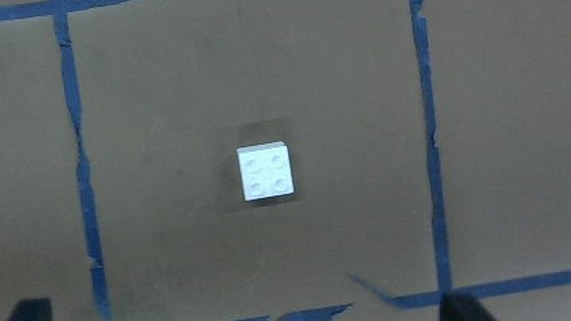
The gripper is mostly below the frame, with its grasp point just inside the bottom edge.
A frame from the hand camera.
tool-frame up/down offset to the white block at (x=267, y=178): down 27 mm
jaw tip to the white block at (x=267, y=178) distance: 254 mm
